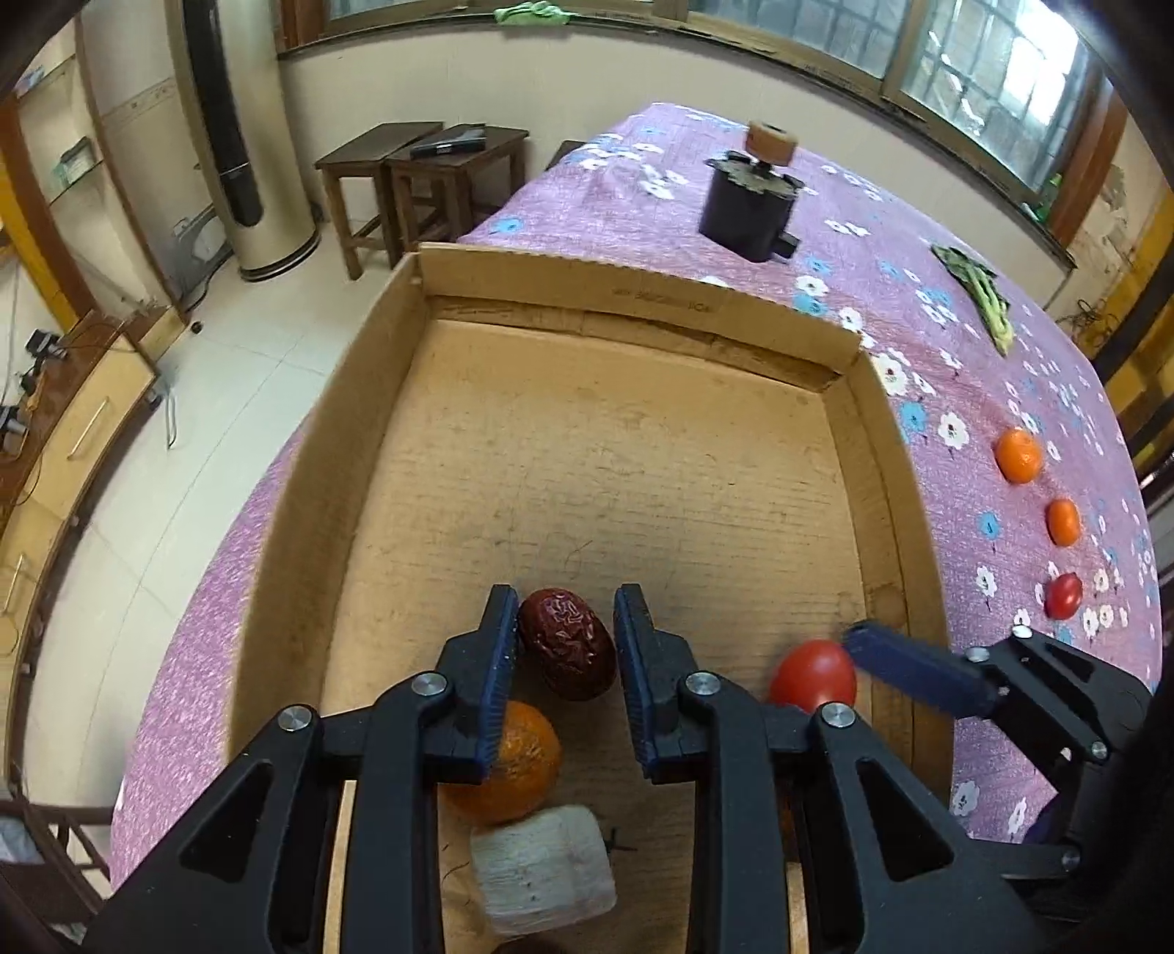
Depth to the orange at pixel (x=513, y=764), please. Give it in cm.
8.6 cm

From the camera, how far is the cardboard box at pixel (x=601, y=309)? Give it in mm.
175 mm

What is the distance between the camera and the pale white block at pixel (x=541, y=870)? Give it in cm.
7.1 cm

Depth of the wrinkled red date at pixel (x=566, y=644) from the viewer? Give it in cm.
10.8 cm

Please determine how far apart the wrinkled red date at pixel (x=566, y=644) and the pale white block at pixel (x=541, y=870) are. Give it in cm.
5.8 cm

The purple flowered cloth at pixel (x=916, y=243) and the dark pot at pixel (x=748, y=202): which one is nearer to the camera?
the dark pot

